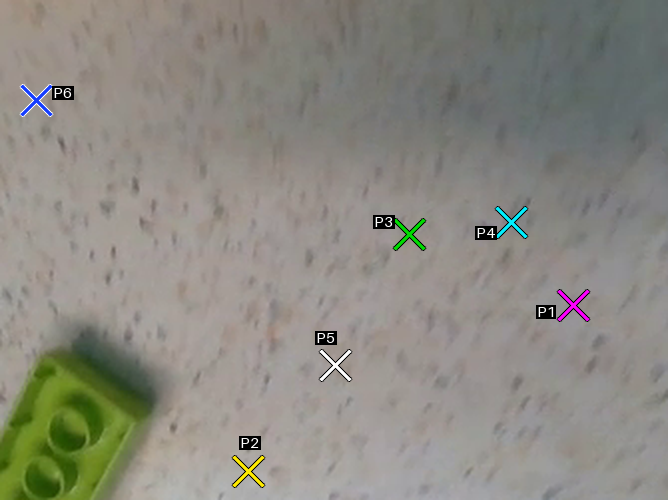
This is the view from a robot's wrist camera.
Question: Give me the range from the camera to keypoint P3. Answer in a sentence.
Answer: The distance between the camera and keypoint P3 comes out to 18.7 centimetres.

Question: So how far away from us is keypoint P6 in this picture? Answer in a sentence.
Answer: From the viewpoint of this photo, keypoint P6 is 21.2 centimetres away.

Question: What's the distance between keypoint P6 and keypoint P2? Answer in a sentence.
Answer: The Euclidean distance from keypoint P6 to keypoint P2 measures 11.3 centimetres.

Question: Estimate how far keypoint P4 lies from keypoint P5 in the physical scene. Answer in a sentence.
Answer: Measured in 3D, the distance from keypoint P5 to keypoint P4 is 5.6 centimetres.

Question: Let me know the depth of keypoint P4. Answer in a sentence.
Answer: From the viewpoint of this photo, keypoint P4 is 18.0 centimetres away.

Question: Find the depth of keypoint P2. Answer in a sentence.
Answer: The range from the camera to keypoint P2 is 20.3 centimetres.

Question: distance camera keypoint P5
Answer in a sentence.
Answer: Keypoint P5 has a depth from the camera of 19.4 centimetres.

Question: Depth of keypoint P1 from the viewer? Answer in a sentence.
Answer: The distance from the camera to keypoint P1 is 17.7 centimetres.

